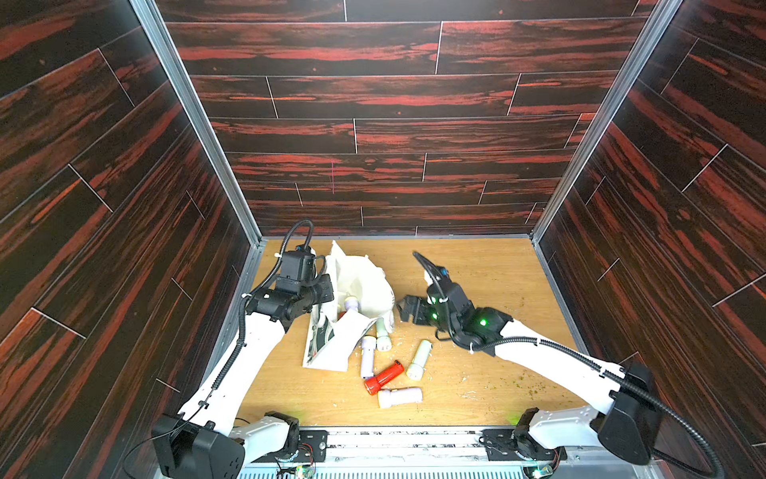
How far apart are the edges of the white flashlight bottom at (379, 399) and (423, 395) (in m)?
0.123
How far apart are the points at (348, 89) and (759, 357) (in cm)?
103.5
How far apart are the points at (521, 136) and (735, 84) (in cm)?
43.3
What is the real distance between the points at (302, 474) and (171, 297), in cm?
57.0
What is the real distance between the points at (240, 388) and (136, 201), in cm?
51.8
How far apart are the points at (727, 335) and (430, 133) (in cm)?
81.6
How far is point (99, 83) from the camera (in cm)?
58.3
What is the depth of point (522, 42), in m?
0.722
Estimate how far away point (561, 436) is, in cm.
57.1
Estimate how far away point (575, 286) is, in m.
1.011
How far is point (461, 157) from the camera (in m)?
0.953
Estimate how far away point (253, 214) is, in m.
1.162
